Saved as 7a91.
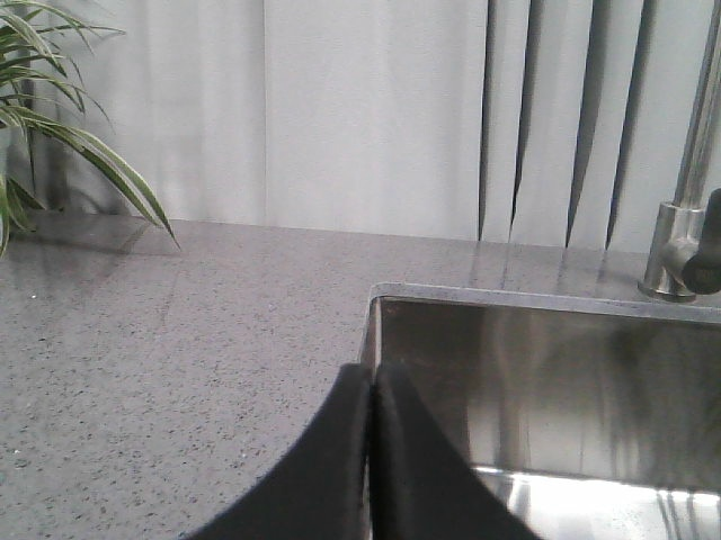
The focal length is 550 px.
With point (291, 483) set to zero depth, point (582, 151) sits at 59.2cm.
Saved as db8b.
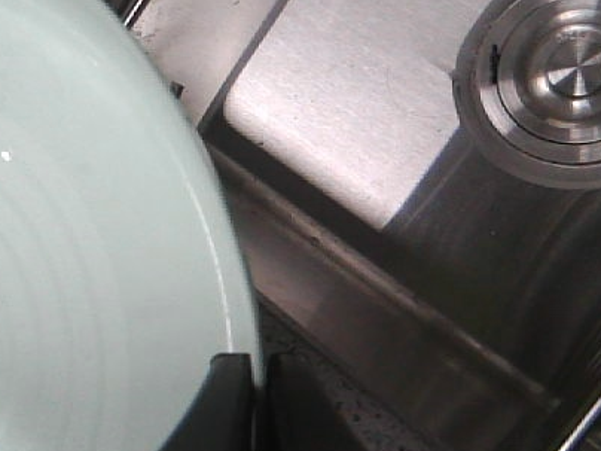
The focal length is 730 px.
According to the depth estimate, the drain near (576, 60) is 44.2cm from the camera.
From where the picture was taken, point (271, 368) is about 10.8cm away.
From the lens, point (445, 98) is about 46.2cm away.
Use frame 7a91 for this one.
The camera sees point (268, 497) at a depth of 7.0cm.
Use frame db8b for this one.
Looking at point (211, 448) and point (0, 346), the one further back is point (0, 346).
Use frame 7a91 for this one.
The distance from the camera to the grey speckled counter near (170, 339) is 42.4cm.
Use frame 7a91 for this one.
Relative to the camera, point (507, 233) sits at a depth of 70.7cm.
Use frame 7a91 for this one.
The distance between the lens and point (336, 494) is 7.2cm.
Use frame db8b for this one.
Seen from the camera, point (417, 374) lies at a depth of 44.7cm.
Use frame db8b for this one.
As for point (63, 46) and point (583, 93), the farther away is point (583, 93).
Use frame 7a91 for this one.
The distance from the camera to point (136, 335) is 42.8cm.
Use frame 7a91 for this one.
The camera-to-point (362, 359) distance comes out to 41.6cm.
